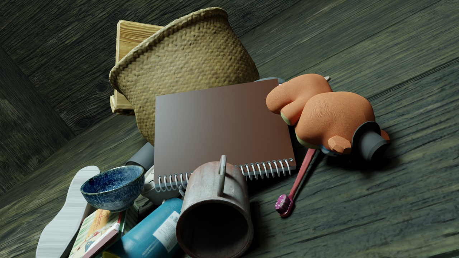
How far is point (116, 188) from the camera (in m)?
0.58
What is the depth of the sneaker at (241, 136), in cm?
56.1
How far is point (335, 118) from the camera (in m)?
0.39
